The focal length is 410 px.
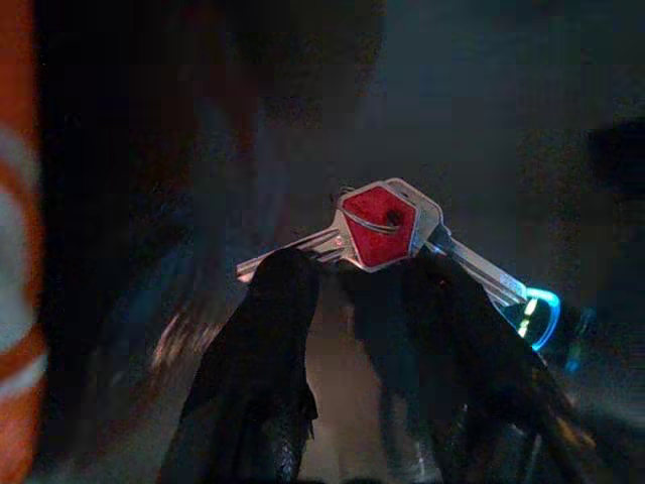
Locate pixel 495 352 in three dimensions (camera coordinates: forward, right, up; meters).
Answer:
(0.064, 0.027, -0.017)

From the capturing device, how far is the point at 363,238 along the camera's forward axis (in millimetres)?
106

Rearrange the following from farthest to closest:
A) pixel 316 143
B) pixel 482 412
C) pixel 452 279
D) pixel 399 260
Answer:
pixel 316 143
pixel 399 260
pixel 452 279
pixel 482 412

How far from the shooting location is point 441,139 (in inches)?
4.77

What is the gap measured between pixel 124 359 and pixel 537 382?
0.122 m

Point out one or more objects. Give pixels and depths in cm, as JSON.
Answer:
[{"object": "keys", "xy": [388, 228], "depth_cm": 10.6}]

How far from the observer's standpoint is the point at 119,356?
0.429 feet

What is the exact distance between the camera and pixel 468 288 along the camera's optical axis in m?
0.079

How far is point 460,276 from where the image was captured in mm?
84

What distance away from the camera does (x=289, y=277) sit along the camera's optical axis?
0.285ft

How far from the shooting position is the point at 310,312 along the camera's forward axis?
0.094 metres

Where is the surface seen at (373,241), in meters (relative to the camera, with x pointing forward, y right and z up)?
(0.101, 0.011, 0.001)

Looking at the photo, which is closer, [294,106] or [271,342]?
[271,342]

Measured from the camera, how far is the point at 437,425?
0.240 ft

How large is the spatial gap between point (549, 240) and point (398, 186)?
0.157ft

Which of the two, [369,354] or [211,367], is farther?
[369,354]

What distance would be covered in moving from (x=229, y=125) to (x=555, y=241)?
0.351ft

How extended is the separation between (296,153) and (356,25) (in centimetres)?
4.6
